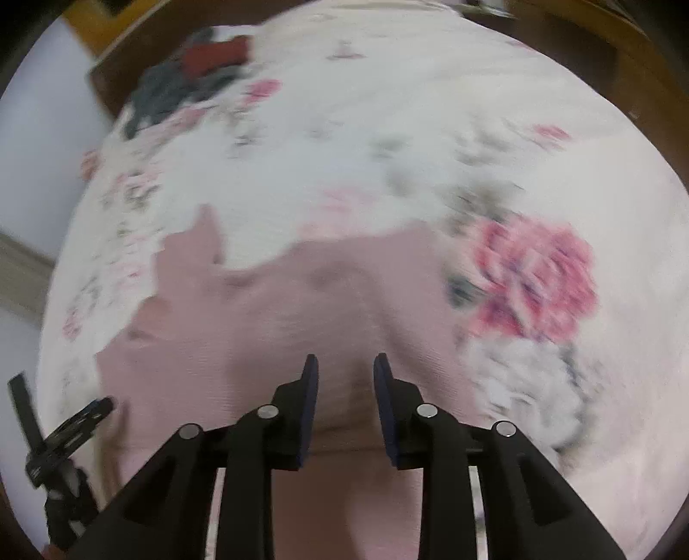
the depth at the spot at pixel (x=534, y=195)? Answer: About 6.7 inches.
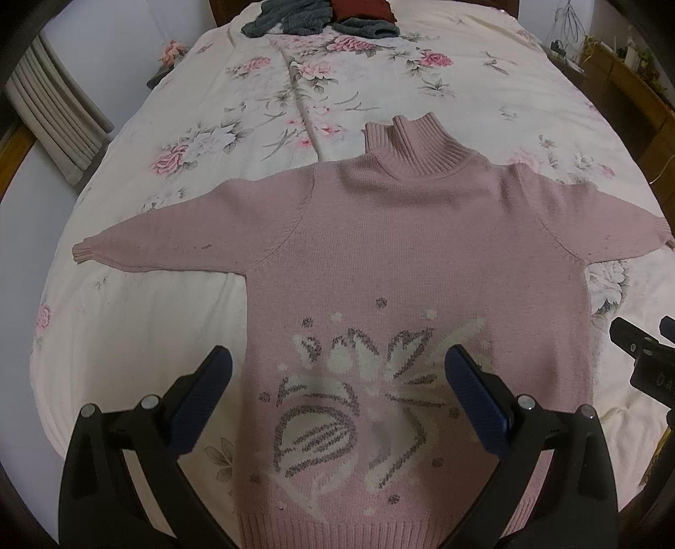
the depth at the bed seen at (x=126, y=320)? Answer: About 11.0 inches.
